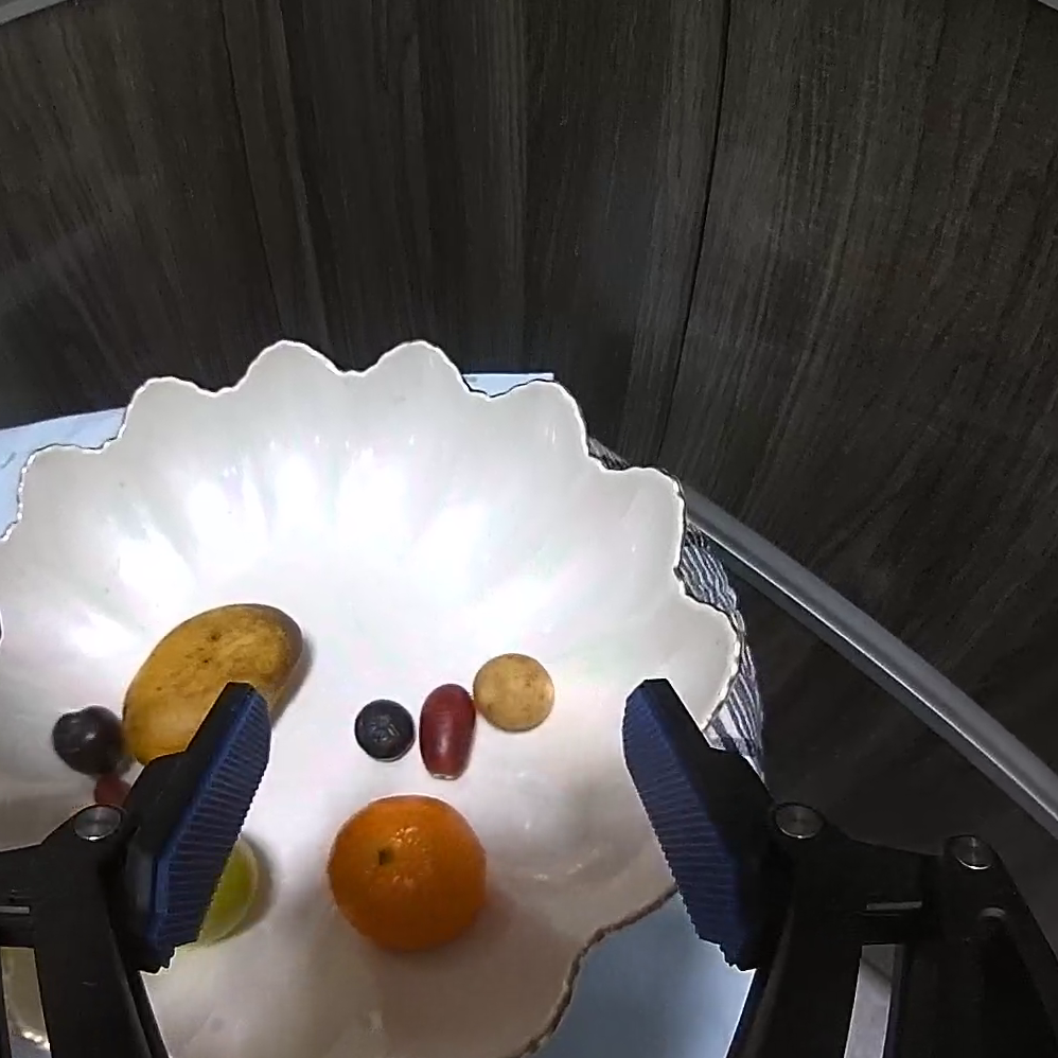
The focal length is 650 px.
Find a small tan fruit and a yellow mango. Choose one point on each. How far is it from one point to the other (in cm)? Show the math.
Small tan fruit: at (513, 690), depth: about 21.1 cm
Yellow mango: at (203, 668), depth: about 20.6 cm
Gap in the image plane: about 10.5 cm
Depth gap = 21.1 - 20.6 = 0.5 cm
Straight-line distance = sqrt(gap in the image plane^2 + depth gap^2) = sqrt(10.5^2 + 0.5^2) = 10.5 cm
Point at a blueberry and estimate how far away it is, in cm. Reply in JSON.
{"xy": [384, 727], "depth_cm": 21.5}
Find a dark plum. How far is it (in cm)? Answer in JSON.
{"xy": [88, 737], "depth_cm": 20.3}
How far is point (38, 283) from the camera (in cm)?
41.3
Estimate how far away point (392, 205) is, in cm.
44.1
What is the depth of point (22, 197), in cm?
36.4
